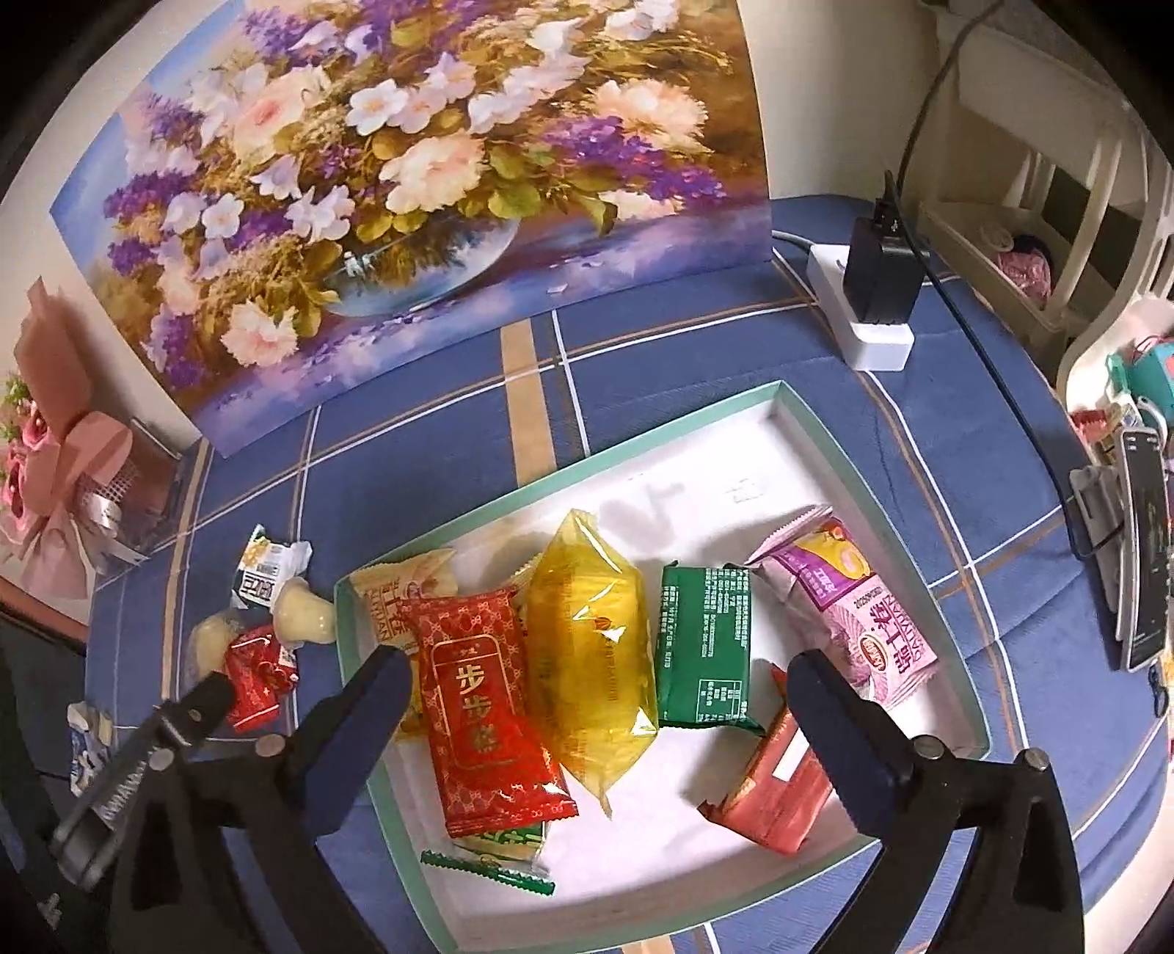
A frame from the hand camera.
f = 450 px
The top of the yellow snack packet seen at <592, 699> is 5.8 cm above the tabletop.
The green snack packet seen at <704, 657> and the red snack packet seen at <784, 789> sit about 7.0 cm from each other.
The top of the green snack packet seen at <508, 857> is 3.1 cm above the tabletop.
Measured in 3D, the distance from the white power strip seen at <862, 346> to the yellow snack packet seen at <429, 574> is 29.8 cm.
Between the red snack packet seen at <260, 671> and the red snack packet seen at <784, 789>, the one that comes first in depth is the red snack packet seen at <784, 789>.
